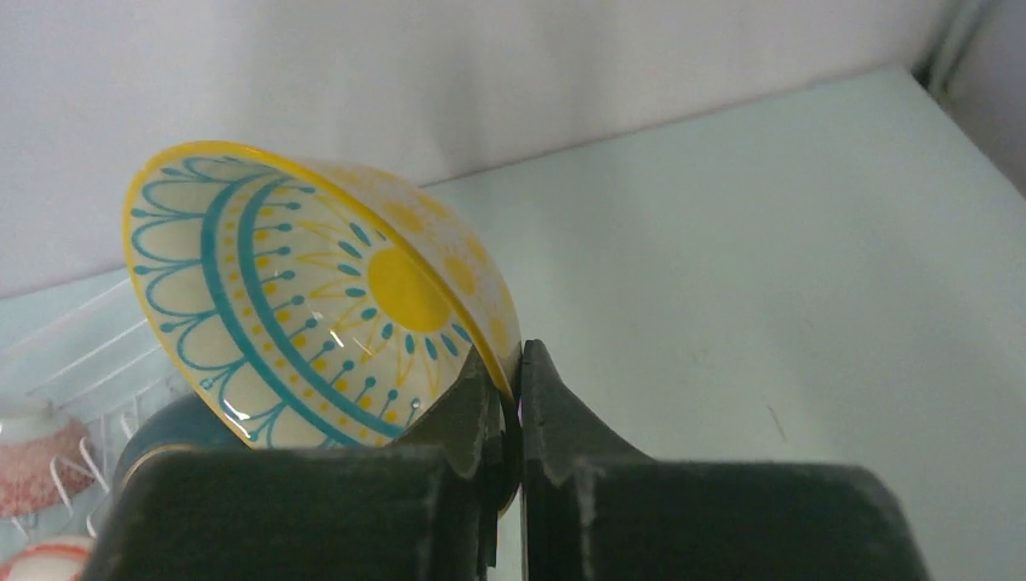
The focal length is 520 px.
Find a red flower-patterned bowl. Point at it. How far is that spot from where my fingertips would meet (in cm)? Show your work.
Where the fingertips would meet: at (511, 350), depth ~ 14.9 cm
Red flower-patterned bowl: at (44, 435), depth ~ 37.7 cm
Ahead = object depth - fingertip depth = 37.7 - 14.9 = 22.8 cm
Right of the fingertips ~ -34.4 cm
Down from the fingertips ~ 8.9 cm
Straight-line distance = sqrt(ahead**2 + right**2 + down**2) = sqrt(22.8**2 + (-34.4)**2 + 8.9**2) = 42.2 cm
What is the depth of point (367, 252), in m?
0.165
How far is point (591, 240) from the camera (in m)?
0.478
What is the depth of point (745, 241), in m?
0.442
